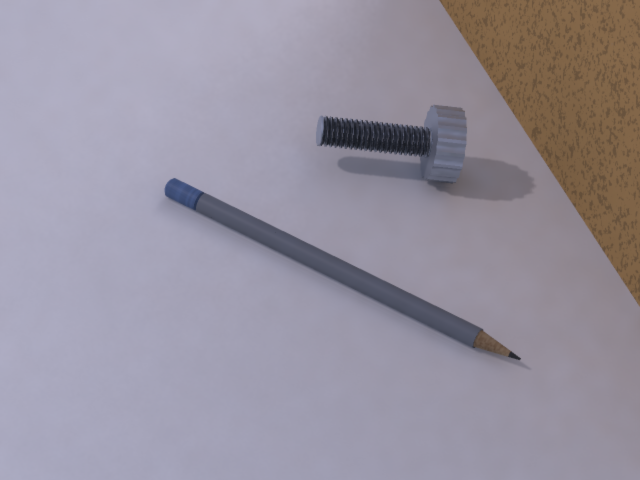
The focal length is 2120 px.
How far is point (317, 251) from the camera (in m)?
0.740
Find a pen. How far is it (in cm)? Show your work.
Pixel: (335, 268)
Edge pixels: (166, 185), (520, 359)
Span in pixels = sqrt((520 - 166)^2 + (359 - 185)^2) = 394 px
Physical span ≈ 14.3 cm
Distance from the camera = focal length * physical span / span in pixels = 2120 * 14.3 / 394 = 76.9 cm
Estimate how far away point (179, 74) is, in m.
0.837
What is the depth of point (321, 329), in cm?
71.6
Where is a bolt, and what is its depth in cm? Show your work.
Pixel: (425, 142)
Edge pixels: (316, 130), (465, 146)
Span in pixels = sqrt((465 - 316)^2 + (146 - 130)^2) = 150 px
Physical span ≈ 5.6 cm
Distance from the camera = focal length * physical span / span in pixels = 2120 * 5.6 / 150 = 79.1 cm
